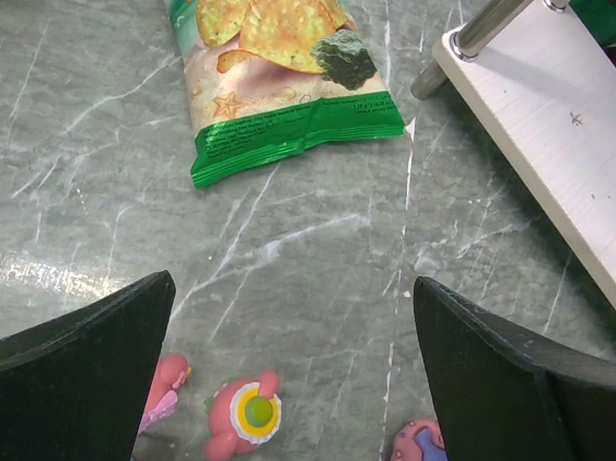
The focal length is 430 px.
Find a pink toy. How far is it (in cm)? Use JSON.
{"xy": [245, 410], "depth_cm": 24.0}
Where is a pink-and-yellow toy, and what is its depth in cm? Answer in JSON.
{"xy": [172, 371], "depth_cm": 24.2}
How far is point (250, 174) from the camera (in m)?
0.34
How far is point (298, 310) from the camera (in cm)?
32.5
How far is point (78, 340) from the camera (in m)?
0.09
